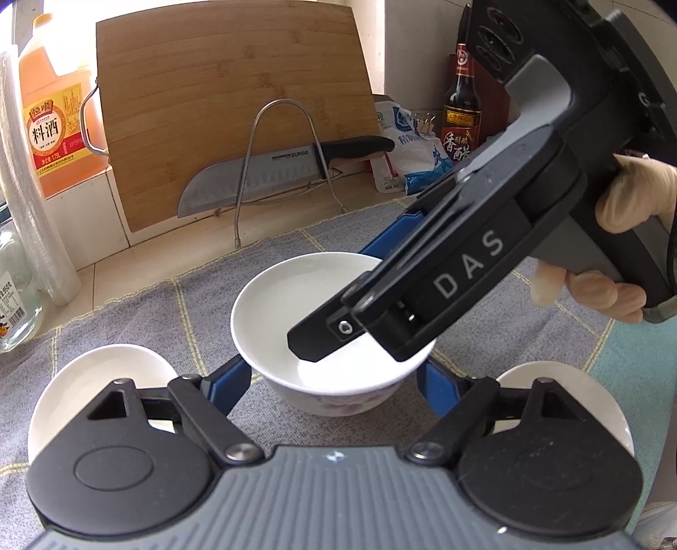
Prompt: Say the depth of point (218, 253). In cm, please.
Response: 33.2 centimetres.

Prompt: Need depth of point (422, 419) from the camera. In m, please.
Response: 0.186 metres.

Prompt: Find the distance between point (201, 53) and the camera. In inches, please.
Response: 10.1 inches.

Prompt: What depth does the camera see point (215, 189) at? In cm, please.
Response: 30.9 centimetres.

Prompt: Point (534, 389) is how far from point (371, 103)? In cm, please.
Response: 43.4 centimetres.

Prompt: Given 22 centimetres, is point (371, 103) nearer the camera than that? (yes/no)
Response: No.

